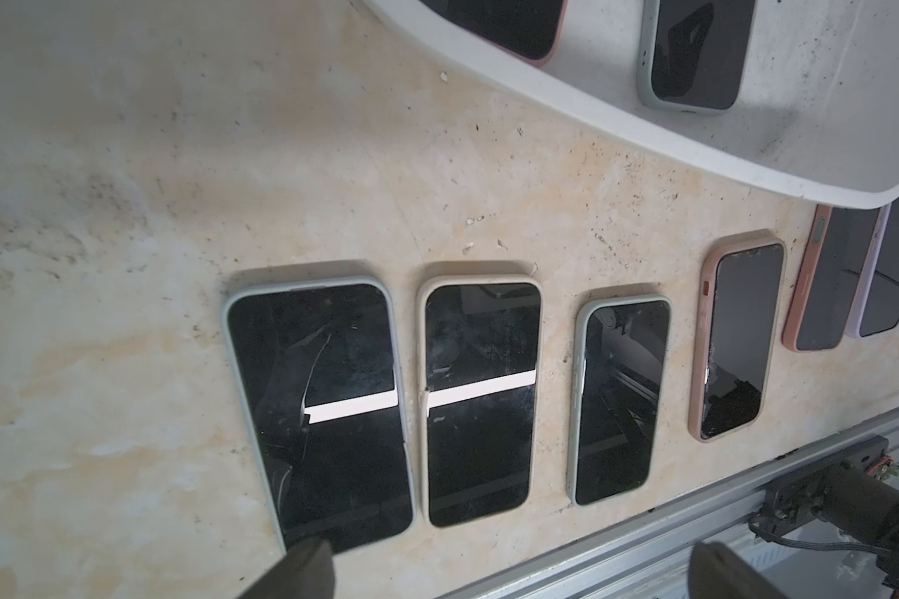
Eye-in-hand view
The pink-cased phone at pixel 797,310, relative to the gripper: left side or right side?
right
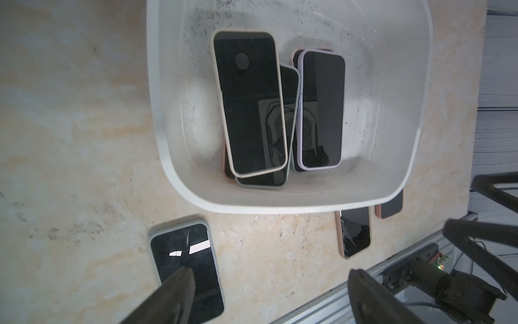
The dark phone at pixel 353,219, relative to the gripper: left side or right side?
right
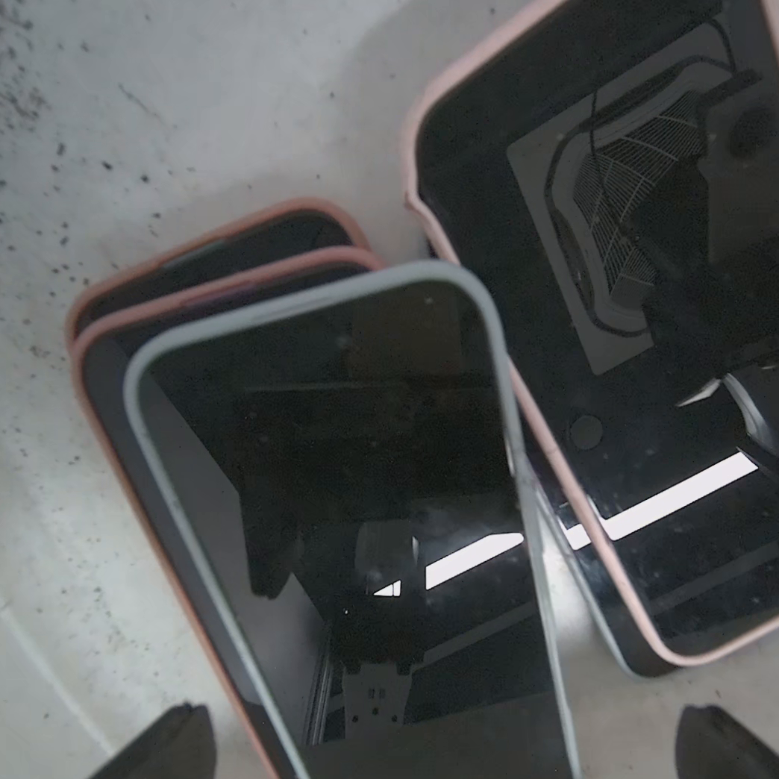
The phone at pixel 613,160, relative to the gripper: left side or right side?
right
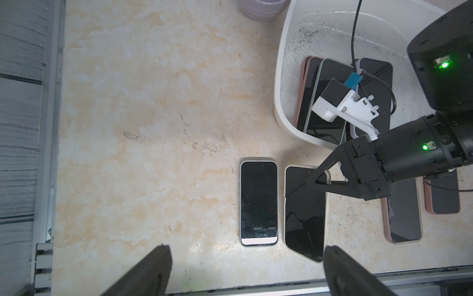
The white storage box at pixel 317,28, relative to the gripper: left side or right side?
right
